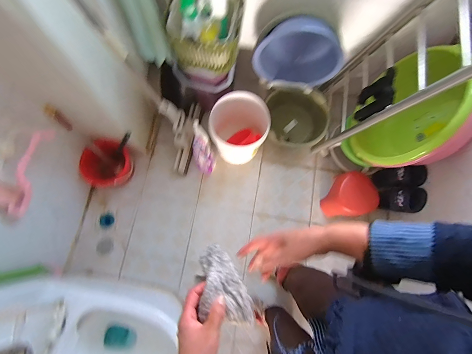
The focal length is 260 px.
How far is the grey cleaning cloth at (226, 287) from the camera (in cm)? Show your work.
Edges: (208, 246), (253, 323)
Real span ≈ 15.0 cm
Span in the image = √((253 - 208)² + (323 - 246)²) = 89 px
Distance = focal length × real span / span in the image = 260 × 15.0 / 89 = 43.8 cm
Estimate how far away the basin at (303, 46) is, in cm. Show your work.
Edges: (252, 55), (343, 55)
Real span ≈ 37.8 cm
Span in the image = 343 - 252 = 91 px
Distance = focal length × real span / span in the image = 260 × 37.8 / 91 = 108.0 cm
